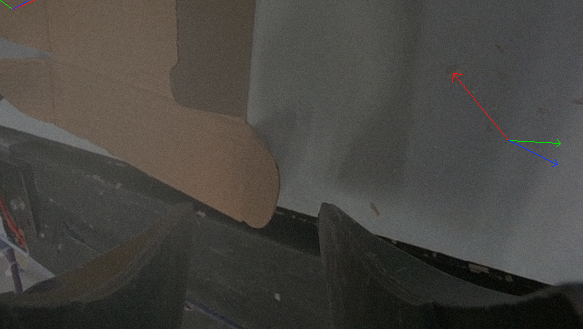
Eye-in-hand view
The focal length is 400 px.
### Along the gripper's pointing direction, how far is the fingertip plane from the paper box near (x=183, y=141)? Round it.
roughly 0.06 m

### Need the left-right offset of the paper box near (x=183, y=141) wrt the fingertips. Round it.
left 0.04 m

